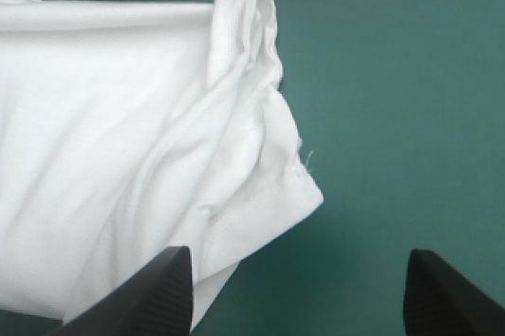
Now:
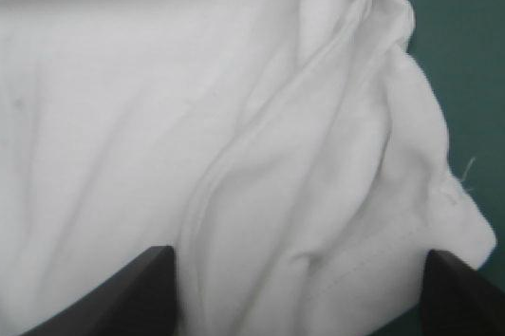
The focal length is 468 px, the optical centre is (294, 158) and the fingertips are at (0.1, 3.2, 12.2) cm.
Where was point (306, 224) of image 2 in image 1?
[208, 186]
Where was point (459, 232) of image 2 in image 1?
[301, 191]
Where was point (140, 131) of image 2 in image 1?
[86, 127]
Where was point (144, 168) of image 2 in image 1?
[89, 153]
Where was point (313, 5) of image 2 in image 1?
[217, 54]
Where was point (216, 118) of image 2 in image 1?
[145, 120]
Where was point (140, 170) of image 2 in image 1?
[85, 154]
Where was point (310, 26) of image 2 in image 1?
[215, 66]
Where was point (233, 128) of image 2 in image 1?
[159, 129]
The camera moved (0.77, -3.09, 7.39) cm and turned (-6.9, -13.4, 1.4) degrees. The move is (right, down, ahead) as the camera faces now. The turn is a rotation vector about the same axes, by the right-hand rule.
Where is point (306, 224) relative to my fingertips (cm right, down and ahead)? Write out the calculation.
Match in image 1: (208, 186)
Lens distortion: small
With the camera's turn undone = (208, 186) rotated by (6.9, 13.4, -1.4) degrees = (319, 130)
Disparity in y = 130 − 224 = -94 px
Pixels from centre = 130 − 158 = -28 px
Depth = (focal length × move down − pixels from centre × move ahead) ÷ disparity = (468 × (-3.09) − (-28) × 7.39) ÷ (-94) = (-1446.12 − (-206.92)) ÷ (-94) = -1239.2 ÷ (-94) = 13.2 cm
Right of the camera = (x − centre x) × depth ÷ focal length = (306 − 294) × 13.2 ÷ 468 = 0.3 cm
Down from the camera = (y − centre y) × depth ÷ focal length = (224 − 158) × 13.2 ÷ 468 = 1.9 cm
Offset = (right, down, depth) − fingertips = (0.3, 1.9, 13.2) − (0.1, 3.2, 12.2) = (0.2, -1.3, 1.0) cm
Between the fingers? maybe
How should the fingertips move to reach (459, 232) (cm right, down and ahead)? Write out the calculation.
Match in image 1: (301, 191)
Lens distortion: small
With the camera's turn undone = (301, 191) rotated by (6.9, 13.4, -1.4) degrees = (413, 133)
Disparity in y = 133 − 232 = -99 px
Pixels from centre = 133 − 158 = -25 px
Depth = (focal length × move down − pixels from centre × move ahead) ÷ disparity = (468 × (-3.09) − (-25) × 7.39) ÷ (-99) = (-1446.12 − (-184.75)) ÷ (-99) = -1261.37 ÷ (-99) = 12.7 cm
Right of the camera = (x − centre x) × depth ÷ focal length = (459 − 294) × 12.7 ÷ 468 = 4.5 cm
Down from the camera = (y − centre y) × depth ÷ focal length = (232 − 158) × 12.7 ÷ 468 = 2.0 cm
Offset = (right, down, depth) − fingertips = (4.5, 2.0, 12.7) − (0.1, 3.2, 12.2) = (4.4, -1.2, 0.5) cm
Between the fingers? maybe
